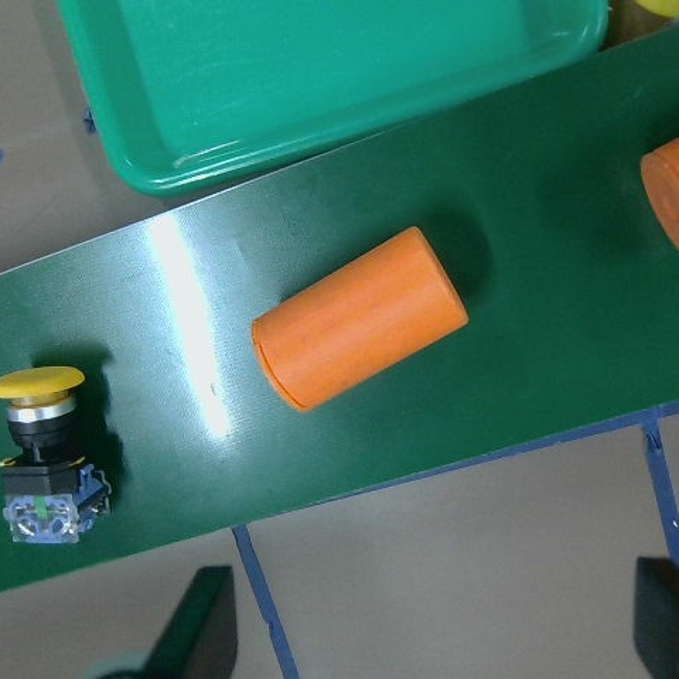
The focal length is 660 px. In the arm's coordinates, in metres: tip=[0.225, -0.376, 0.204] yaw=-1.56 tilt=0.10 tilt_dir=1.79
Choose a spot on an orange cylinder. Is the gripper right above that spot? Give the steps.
Orange cylinder: at (389, 303)
Where the gripper would land: (439, 425)
Offset right in the picture ≈ -0.017 m
Offset up in the picture ≈ 0.060 m
Picture right, in the arm's axes = (cos(yaw), sin(yaw)) = (cos(-1.56), sin(-1.56)) = (0.011, -1.000)
Picture up, in the arm's axes = (-sin(yaw), cos(yaw)) = (1.000, 0.011)
Move = offset right · picture right + offset up · picture up = -0.017 · (0.011, -1.000) + 0.060 · (1.000, 0.011) = (0.060, 0.018) m
New position = tip + move = (0.225, -0.376) + (0.060, 0.018) = (0.285, -0.358) m
Length of the move = √(0.060² + 0.018²) = 0.063 m
Lined up (within 0.02 m)? 0.063 ≥ 0.02, so no
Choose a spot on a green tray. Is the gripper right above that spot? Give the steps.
Green tray: at (211, 91)
Where the gripper would land: (439, 425)
Offset right in the picture ≈ -0.120 m
Offset up in the picture ≈ 0.166 m
Picture right, in the arm's axes = (cos(yaw), sin(yaw)) = (cos(-1.56), sin(-1.56)) = (0.011, -1.000)
Picture up, in the arm's axes = (-sin(yaw), cos(yaw)) = (1.000, 0.011)
Move = offset right · picture right + offset up · picture up = -0.120 · (0.011, -1.000) + 0.166 · (1.000, 0.011) = (0.165, 0.122) m
New position = tip + move = (0.225, -0.376) + (0.165, 0.122) = (0.390, -0.254) m
Length of the move = √(0.165² + 0.122²) = 0.205 m
Lined up (within 0.02 m)? 0.205 ≥ 0.02, so no
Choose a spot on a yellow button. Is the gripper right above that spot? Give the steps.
Yellow button: at (34, 382)
Where the gripper would land: (439, 425)
Offset right in the picture ≈ -0.176 m
Offset up in the picture ≈ 0.026 m
Picture right, in the arm's axes = (cos(yaw), sin(yaw)) = (cos(-1.56), sin(-1.56)) = (0.011, -1.000)
Picture up, in the arm's axes = (-sin(yaw), cos(yaw)) = (1.000, 0.011)
Move = offset right · picture right + offset up · picture up = -0.176 · (0.011, -1.000) + 0.026 · (1.000, 0.011) = (0.024, 0.176) m
New position = tip + move = (0.225, -0.376) + (0.024, 0.176) = (0.249, -0.200) m
Length of the move = √(0.024² + 0.176²) = 0.178 m
Lined up (within 0.02 m)? 0.178 ≥ 0.02, so no
